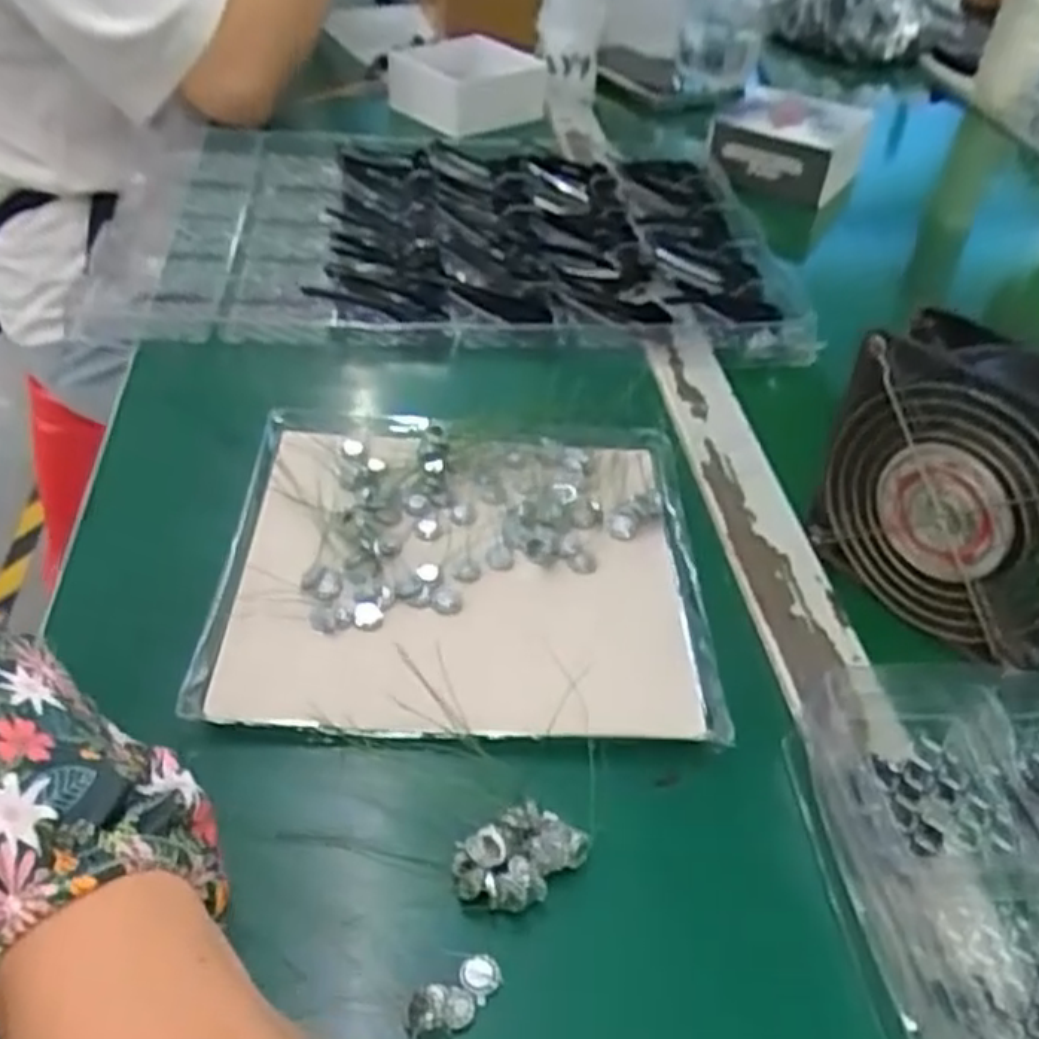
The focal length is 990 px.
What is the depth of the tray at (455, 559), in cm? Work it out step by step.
Edges: (179, 691), (728, 708)
Physical span ≈ 24.4 cm
Apparent span = sqrt((728 - 179)^2 + (708 - 691)^2) = 549 px
Distance = focal length * physical span / apparent span = 990 * 24.4 / 549 = 44.0 cm
